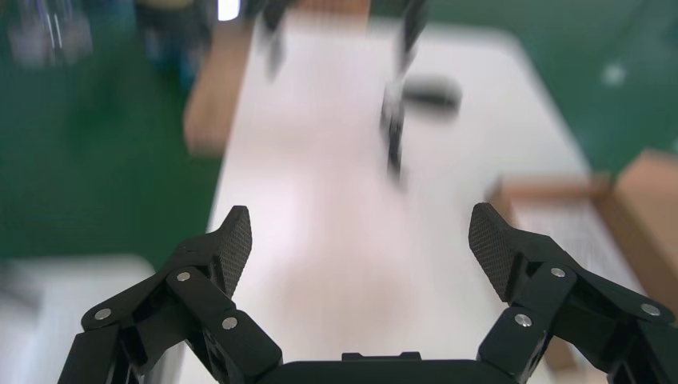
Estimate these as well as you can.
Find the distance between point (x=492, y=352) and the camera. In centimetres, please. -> 7.2
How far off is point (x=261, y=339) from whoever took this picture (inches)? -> 3.0
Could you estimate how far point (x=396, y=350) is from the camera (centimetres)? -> 40.3
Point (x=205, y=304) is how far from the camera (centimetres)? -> 8.7
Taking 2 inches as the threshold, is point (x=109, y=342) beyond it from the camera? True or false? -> true
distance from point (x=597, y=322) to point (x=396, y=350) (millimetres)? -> 343
